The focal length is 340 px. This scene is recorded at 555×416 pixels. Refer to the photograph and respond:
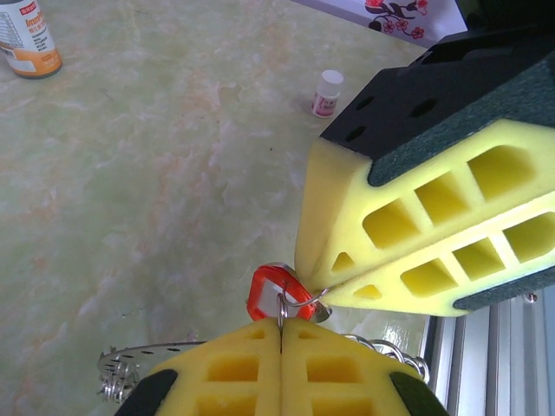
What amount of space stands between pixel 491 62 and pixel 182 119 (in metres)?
0.367

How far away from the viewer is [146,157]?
0.351 metres

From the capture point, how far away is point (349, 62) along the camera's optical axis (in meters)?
0.504

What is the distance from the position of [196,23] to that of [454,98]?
0.536 metres

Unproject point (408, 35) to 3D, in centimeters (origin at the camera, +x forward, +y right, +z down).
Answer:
(60.6, 23.4, -31.0)

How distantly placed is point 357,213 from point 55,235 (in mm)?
302

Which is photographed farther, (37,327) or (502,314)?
(502,314)

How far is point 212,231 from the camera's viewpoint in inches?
12.32

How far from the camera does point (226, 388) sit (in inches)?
2.32

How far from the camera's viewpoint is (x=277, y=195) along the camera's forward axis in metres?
0.348

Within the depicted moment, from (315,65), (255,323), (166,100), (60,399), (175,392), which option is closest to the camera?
(175,392)

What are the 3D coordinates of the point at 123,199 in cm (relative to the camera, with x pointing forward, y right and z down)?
(31.9, -14.5, -0.7)

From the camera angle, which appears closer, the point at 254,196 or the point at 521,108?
the point at 521,108

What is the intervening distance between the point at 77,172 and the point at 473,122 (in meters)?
0.354

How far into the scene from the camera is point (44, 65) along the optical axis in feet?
1.266

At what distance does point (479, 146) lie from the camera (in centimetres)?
6.2

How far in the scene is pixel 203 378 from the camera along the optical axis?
6.4 cm
